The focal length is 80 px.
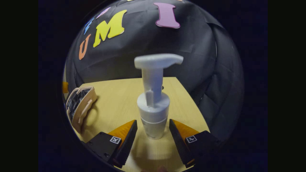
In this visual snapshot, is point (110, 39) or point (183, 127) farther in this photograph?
point (110, 39)

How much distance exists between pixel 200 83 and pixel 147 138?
0.726 m

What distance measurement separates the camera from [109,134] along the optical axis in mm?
85

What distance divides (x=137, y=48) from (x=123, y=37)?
0.168 meters

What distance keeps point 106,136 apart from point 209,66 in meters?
0.833

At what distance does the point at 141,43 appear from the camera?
465 mm

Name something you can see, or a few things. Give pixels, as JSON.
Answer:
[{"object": "suitcase", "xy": [80, 107]}]

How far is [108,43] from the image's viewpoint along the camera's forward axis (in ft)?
1.432

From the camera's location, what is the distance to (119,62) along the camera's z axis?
55.2cm

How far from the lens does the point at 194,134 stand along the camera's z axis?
8.5 centimetres

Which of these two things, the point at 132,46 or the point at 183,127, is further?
the point at 132,46

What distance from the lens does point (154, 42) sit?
0.461m

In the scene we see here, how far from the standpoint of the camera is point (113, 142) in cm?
6.5

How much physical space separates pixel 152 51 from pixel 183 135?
596 mm

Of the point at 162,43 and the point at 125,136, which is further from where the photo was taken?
the point at 162,43

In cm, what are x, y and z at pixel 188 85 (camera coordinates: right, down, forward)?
(34.1, -8.3, 68.6)

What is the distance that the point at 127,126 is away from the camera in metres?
0.119

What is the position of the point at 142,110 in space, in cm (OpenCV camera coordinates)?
(-1.2, 2.5, 10.2)
